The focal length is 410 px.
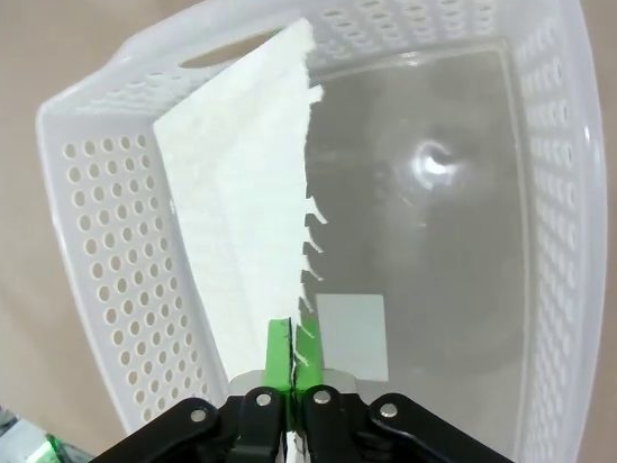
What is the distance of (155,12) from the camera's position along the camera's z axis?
0.205 m

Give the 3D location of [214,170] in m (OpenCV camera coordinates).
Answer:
(-0.048, -0.031, 0.202)

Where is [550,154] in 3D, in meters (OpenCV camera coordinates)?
(0.084, -0.027, 0.123)

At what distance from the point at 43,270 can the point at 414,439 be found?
0.342 m

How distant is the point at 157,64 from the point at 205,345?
17.1 centimetres

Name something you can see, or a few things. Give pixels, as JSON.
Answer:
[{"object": "paper", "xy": [245, 179]}]

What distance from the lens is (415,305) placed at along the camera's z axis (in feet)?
0.622

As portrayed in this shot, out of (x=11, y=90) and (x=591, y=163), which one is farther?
(x=11, y=90)

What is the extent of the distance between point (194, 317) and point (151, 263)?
0.047m

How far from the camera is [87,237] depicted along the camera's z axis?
176mm

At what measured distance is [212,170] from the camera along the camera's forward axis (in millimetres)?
203

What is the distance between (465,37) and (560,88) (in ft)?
0.206

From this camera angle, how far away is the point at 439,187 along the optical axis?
0.173 meters

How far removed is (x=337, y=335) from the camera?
0.209 metres

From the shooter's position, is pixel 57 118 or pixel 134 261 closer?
pixel 57 118

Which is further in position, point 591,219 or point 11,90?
point 11,90

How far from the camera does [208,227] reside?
21.9 centimetres

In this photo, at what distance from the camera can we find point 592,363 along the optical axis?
9.9 cm
